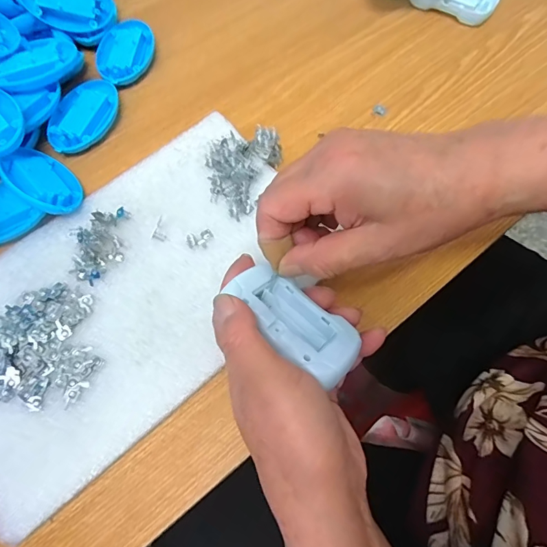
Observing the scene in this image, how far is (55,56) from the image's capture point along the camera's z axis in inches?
14.15

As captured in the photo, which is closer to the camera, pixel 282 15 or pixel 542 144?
pixel 542 144

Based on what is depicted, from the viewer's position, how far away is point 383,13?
44.1 centimetres

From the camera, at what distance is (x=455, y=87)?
39.3 cm

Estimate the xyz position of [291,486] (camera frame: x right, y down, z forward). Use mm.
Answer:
(8, 97, 184)

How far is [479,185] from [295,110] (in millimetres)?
236

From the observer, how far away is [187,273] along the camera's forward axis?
31.3 centimetres

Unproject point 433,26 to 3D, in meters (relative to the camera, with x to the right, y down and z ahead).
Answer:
(0.171, -0.264, 0.434)

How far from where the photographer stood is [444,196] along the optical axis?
7.70 inches

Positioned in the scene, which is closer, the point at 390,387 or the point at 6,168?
the point at 6,168

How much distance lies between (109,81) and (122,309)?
0.23 metres

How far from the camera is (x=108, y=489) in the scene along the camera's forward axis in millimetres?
263

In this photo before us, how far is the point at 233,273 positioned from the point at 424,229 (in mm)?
122

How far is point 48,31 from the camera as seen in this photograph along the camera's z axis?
40.8 centimetres

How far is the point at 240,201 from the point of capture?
0.33 metres

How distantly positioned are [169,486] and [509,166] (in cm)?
27.2

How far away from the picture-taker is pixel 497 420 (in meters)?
0.31

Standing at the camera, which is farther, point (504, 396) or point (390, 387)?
point (390, 387)

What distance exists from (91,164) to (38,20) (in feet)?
0.54

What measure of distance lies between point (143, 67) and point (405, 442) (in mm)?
495

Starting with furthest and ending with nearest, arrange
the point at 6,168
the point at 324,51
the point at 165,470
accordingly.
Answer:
1. the point at 324,51
2. the point at 6,168
3. the point at 165,470

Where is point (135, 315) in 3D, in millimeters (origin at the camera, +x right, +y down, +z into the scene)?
(-102, 31, 300)

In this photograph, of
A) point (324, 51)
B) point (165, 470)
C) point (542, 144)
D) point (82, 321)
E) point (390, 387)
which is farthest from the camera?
point (390, 387)
